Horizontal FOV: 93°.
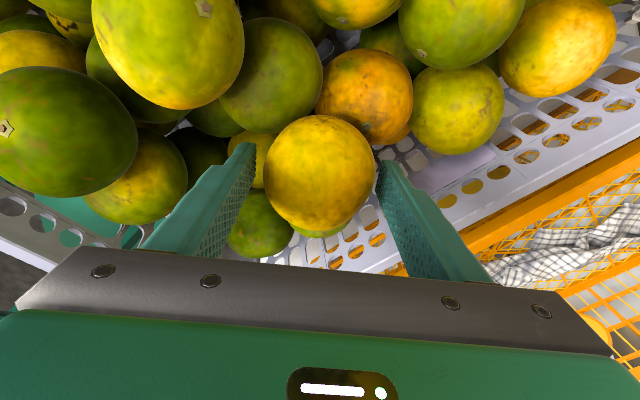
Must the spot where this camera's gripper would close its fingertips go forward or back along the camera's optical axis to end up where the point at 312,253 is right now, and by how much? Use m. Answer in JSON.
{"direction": "forward", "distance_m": 0.188}

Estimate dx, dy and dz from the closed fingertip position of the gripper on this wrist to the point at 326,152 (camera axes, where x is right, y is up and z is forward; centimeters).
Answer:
(0.5, 0.3, -4.9)

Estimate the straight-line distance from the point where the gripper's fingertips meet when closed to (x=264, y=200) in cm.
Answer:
6.8

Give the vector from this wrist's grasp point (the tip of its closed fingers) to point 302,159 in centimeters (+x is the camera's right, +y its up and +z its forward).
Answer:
(-0.8, -0.1, -4.9)

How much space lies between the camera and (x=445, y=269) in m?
0.105

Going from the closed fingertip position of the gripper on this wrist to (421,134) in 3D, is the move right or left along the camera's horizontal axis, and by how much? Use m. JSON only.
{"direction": "right", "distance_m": 0.073}

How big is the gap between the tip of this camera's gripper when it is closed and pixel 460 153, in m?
0.104

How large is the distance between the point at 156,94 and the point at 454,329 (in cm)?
14.0

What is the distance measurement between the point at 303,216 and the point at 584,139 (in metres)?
0.181

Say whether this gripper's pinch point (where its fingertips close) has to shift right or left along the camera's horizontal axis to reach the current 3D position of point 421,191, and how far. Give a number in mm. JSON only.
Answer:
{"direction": "right", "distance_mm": 56}

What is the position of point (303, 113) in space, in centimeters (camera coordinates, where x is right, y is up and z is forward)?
(-1.0, 5.3, 18.5)

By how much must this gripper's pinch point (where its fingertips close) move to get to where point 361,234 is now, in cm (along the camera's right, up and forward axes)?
(3.5, -5.0, 3.9)

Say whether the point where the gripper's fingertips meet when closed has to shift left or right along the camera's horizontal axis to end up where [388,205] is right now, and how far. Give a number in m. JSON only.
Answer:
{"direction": "right", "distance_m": 0.042}

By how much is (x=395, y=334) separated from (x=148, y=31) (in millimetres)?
131

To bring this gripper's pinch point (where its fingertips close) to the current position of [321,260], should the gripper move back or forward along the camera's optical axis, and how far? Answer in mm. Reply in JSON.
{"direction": "forward", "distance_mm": 46}

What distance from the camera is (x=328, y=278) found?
0.253 ft

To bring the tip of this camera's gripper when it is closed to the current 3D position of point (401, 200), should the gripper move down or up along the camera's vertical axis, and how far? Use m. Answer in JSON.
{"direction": "down", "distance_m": 0.022}

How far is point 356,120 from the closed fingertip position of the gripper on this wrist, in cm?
4.1

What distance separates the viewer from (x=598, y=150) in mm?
182

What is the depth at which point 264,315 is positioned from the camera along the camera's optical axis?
64 millimetres
